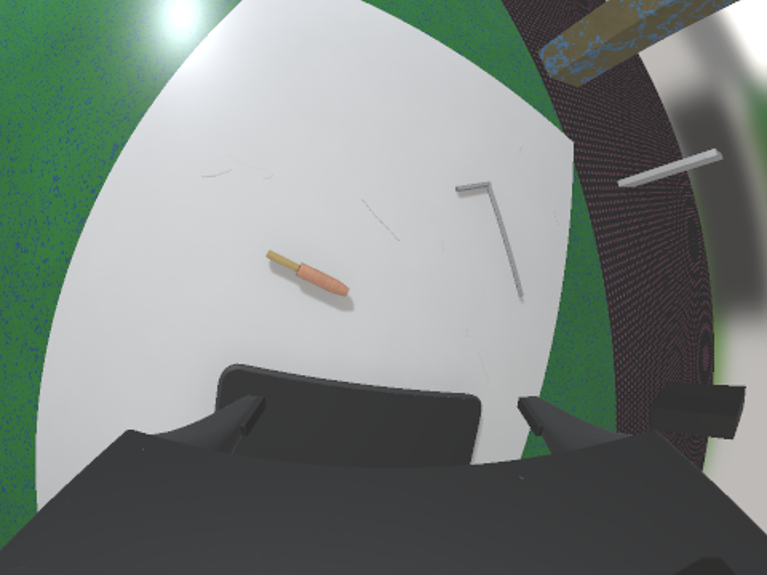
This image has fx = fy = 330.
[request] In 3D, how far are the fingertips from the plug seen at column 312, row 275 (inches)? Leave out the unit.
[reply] 3
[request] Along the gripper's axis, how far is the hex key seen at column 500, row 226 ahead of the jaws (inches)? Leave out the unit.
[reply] 5
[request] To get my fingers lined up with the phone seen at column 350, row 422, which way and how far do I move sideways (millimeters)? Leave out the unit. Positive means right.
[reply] -21
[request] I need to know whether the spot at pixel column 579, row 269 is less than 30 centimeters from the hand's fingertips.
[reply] yes
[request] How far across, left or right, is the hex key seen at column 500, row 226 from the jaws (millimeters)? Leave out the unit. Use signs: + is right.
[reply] 76
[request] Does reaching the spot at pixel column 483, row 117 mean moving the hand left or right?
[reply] right
